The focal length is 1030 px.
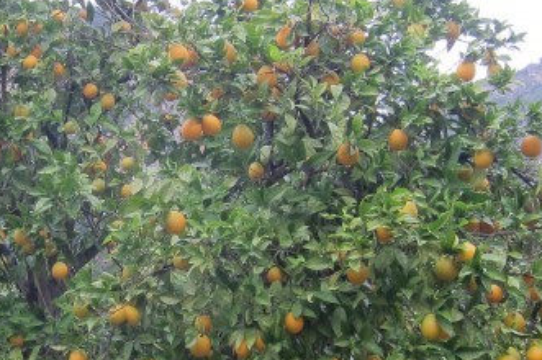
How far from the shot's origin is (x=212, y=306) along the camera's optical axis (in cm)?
311

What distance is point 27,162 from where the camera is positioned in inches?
159

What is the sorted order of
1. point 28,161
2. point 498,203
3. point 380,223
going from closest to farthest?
point 380,223 → point 498,203 → point 28,161

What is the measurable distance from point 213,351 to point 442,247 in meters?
0.83

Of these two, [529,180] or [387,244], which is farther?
[529,180]

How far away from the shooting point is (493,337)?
339cm

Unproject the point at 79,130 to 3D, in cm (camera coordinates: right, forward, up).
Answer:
(-78, 417, 21)

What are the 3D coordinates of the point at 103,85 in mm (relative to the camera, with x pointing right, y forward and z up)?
(-719, 4419, 408)

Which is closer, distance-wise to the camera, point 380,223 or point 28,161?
point 380,223

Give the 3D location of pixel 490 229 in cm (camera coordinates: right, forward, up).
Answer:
(66, 326, -16)

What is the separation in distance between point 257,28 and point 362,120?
470 mm

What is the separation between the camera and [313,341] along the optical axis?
311 cm

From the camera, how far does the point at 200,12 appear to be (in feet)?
13.4

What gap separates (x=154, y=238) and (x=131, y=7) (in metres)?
1.84

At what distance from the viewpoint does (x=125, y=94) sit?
14.5ft

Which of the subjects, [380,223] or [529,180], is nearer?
[380,223]

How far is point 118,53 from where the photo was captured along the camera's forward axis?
4281 mm

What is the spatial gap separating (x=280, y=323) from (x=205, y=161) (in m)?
0.94

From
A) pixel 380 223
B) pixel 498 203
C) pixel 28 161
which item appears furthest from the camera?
pixel 28 161

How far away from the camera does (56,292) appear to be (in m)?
4.40

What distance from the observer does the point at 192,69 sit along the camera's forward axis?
368 centimetres

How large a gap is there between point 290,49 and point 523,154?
0.84m

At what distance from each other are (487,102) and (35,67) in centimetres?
180
